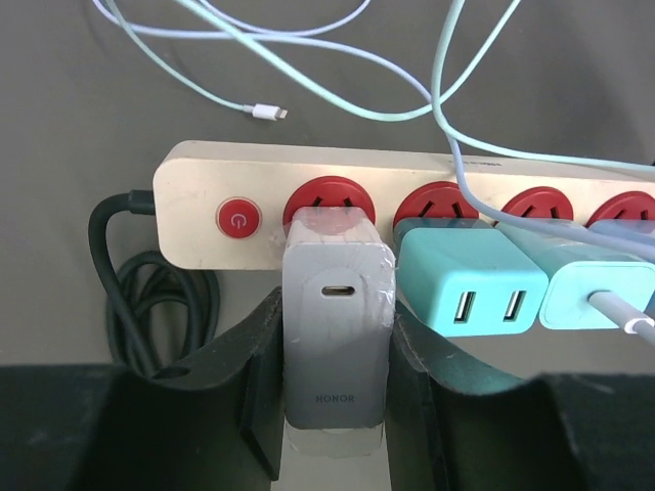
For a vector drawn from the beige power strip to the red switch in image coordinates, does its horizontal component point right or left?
left
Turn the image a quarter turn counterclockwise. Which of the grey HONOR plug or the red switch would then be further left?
the red switch
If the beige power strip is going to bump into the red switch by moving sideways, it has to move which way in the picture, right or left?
left
